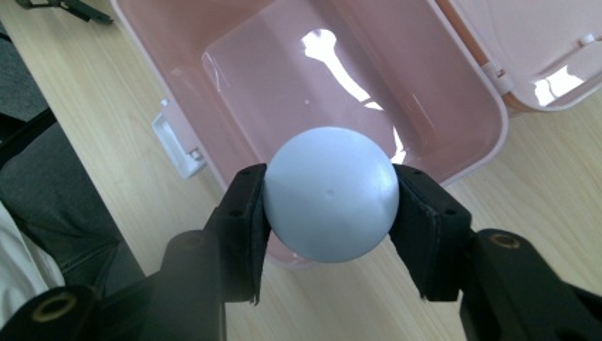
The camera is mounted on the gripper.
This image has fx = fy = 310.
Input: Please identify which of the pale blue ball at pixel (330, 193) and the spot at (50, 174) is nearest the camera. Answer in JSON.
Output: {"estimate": "pale blue ball at pixel (330, 193)"}
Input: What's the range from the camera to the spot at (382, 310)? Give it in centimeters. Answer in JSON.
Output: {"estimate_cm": 29.5}
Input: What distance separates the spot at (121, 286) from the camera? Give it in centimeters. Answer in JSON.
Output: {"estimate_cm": 38.8}
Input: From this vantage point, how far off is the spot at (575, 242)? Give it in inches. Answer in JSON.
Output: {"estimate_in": 11.1}
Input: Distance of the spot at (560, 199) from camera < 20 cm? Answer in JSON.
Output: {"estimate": false}
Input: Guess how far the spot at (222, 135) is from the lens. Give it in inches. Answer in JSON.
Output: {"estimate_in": 9.5}
